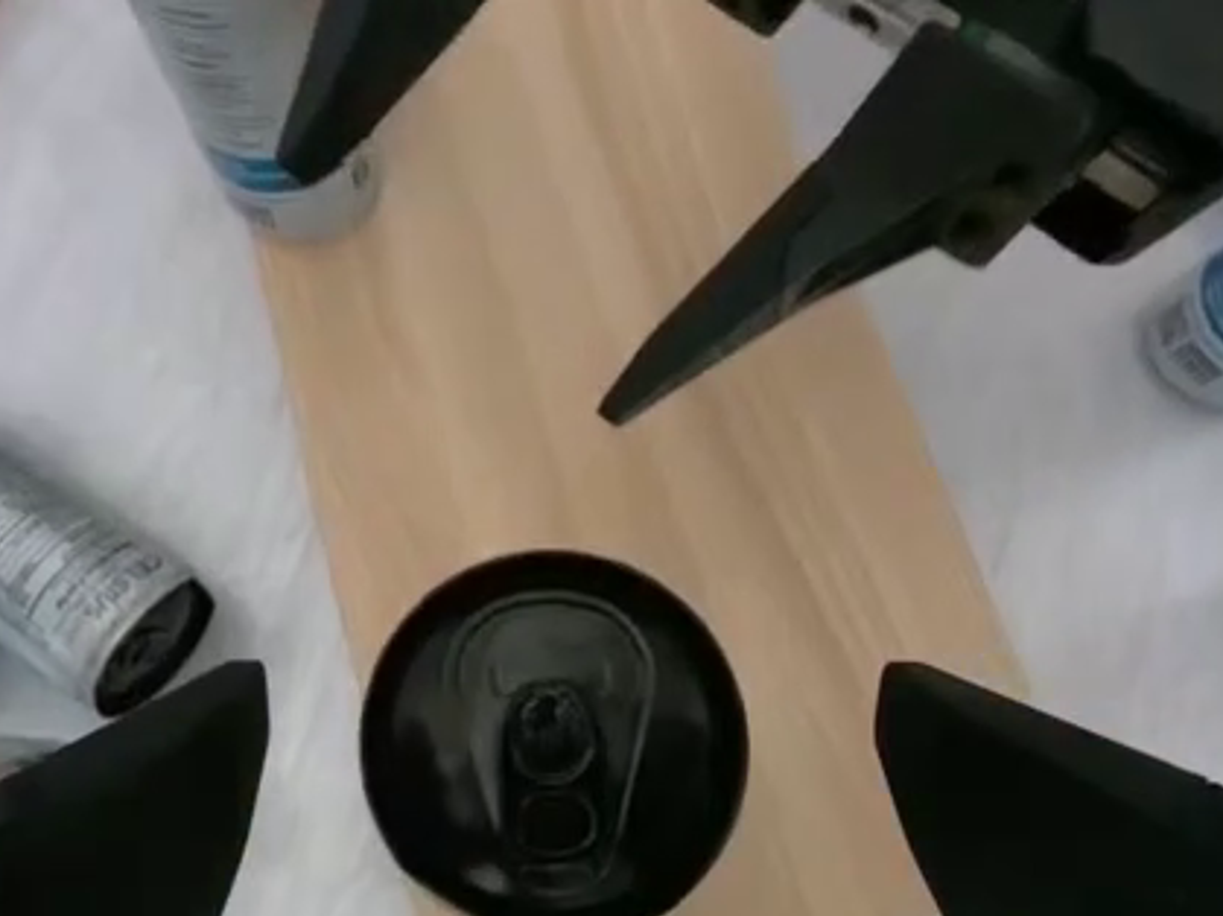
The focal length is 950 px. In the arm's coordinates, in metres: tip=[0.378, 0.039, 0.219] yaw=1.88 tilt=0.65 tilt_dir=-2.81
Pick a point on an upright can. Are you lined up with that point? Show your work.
Upright can: pixel (553, 748)
Going straight down, the gripper lands at: (554, 720)
Error right in the picture: about -0.001 m
Error up in the picture: about -0.004 m
Picture right, in the arm's axes = (cos(yaw), sin(yaw)) = (cos(1.88), sin(1.88)) = (-0.304, 0.953)
Picture up, in the arm's axes = (-sin(yaw), cos(yaw)) = (-0.953, -0.304)
Move = error right * picture right + error up * picture up = -0.001 * (-0.304, 0.953) + (-0.004) * (-0.953, -0.304) = (0.004, 0.000) m
Goal = tip + move = (0.378, 0.039) + (0.004, 0.000) = (0.382, 0.039) m
Distance to move = sqrt(0.004^2 + 0.000^2) = 0.004 m
Lined up (within 0.02 m)? 0.004 < 0.02, so yes
